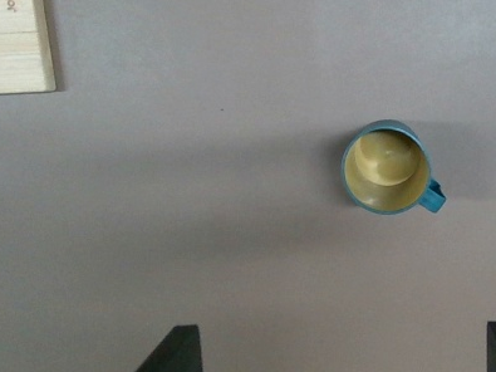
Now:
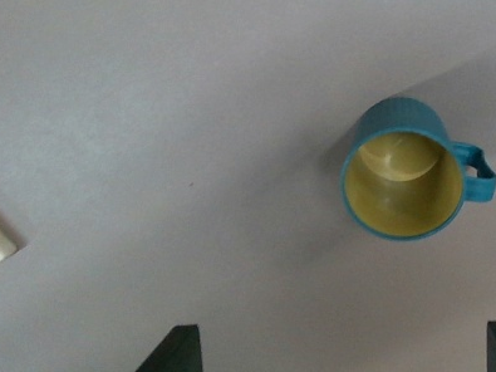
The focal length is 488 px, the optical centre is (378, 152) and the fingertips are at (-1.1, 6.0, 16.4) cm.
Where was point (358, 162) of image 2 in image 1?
[353, 156]
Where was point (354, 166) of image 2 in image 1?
[351, 156]
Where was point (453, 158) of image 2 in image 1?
[426, 165]
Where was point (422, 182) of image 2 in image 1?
[396, 188]
